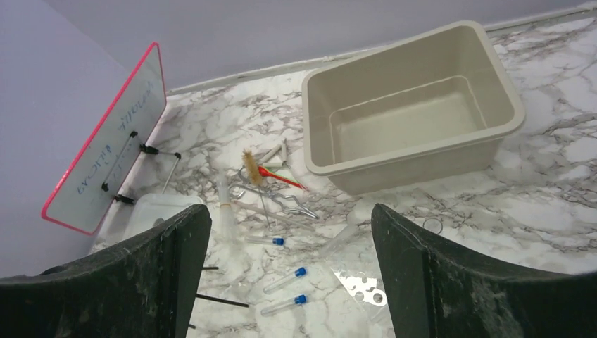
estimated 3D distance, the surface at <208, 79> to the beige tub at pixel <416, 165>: 713 mm
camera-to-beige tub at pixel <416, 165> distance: 456 mm
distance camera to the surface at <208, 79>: 934 mm
